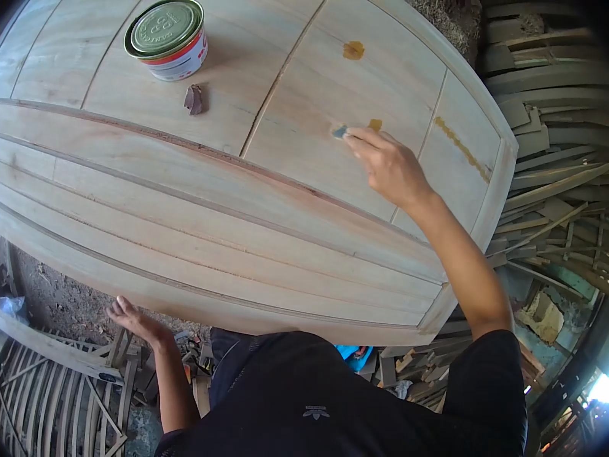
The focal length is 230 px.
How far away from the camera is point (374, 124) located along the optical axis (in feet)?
1.297

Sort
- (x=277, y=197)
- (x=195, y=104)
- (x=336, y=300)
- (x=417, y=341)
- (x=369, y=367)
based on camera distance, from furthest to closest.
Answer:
1. (x=369, y=367)
2. (x=417, y=341)
3. (x=336, y=300)
4. (x=277, y=197)
5. (x=195, y=104)

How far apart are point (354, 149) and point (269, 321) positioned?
385mm

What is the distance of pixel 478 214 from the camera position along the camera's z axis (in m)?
0.584

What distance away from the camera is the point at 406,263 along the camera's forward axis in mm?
546

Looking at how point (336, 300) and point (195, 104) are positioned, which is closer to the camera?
point (195, 104)

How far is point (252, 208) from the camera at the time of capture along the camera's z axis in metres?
0.390

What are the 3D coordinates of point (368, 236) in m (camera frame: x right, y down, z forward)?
(0.134, 0.016, 0.482)

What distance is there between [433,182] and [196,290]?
56.7 cm

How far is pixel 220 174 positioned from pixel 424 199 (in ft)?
1.037

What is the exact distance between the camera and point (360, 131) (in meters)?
0.339

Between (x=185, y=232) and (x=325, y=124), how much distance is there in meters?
0.307

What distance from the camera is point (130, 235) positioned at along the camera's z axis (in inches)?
13.31

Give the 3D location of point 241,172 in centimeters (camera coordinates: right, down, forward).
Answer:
(-10.2, -9.2, 36.6)

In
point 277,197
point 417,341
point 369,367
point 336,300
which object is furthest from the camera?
point 369,367

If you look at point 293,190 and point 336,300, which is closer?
point 293,190

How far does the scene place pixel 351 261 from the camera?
1.601 feet

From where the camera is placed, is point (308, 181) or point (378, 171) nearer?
point (378, 171)

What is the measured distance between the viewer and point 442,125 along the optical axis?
0.449 m

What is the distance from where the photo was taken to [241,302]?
1.465 feet

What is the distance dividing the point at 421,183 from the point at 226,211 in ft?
1.028

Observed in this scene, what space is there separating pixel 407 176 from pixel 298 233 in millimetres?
220

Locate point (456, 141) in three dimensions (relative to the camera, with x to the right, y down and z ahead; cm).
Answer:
(38.8, -22.2, 47.2)
